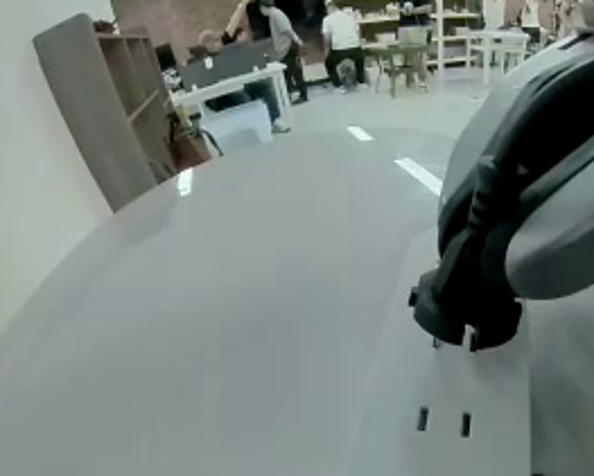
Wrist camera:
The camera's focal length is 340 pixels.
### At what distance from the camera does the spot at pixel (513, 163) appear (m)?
~0.067 m

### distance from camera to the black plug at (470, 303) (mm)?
~87 mm

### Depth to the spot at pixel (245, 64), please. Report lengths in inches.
~150.8 in

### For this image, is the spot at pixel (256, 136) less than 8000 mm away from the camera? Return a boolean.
true

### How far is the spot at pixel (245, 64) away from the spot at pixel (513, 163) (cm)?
~426.0 cm

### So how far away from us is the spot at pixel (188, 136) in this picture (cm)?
~116.0 cm

